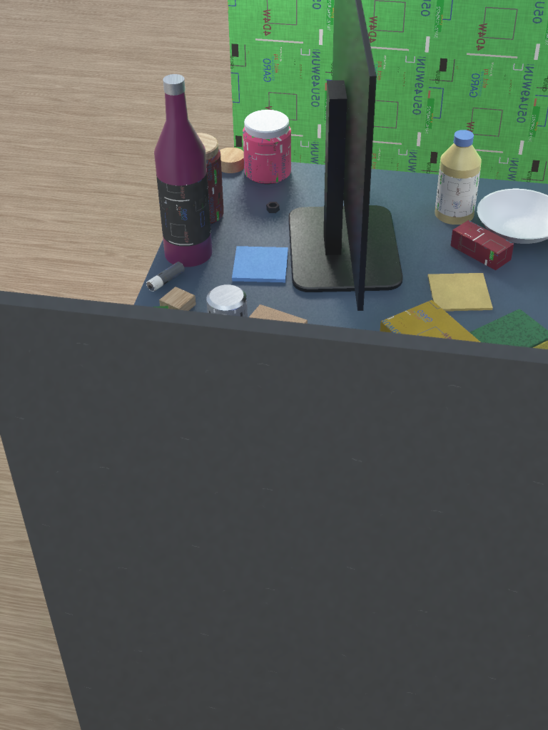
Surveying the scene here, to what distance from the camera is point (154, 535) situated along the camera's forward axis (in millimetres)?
1232

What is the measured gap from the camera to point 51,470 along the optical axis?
1.186m

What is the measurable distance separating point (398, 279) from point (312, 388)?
61.5cm

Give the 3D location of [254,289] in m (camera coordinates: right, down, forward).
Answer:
(-0.030, -0.116, 1.606)

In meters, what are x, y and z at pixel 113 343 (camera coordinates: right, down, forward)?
(-0.158, -0.021, 1.034)

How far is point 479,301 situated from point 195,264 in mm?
441

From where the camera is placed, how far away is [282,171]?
5.929 feet

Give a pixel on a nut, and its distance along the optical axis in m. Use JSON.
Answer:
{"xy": [272, 207], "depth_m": 1.766}

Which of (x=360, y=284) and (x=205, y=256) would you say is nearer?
(x=360, y=284)

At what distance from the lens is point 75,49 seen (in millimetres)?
3563

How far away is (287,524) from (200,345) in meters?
0.268

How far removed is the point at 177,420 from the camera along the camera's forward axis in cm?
109.2

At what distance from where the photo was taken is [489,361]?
96.2cm

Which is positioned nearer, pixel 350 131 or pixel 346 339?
pixel 346 339

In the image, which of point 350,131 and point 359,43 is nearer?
point 359,43

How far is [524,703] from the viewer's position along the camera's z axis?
1329mm

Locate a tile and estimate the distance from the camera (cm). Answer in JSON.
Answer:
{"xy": [260, 264], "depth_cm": 164.1}

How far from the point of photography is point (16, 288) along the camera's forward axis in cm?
259.8

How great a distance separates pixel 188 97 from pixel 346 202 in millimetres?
1900
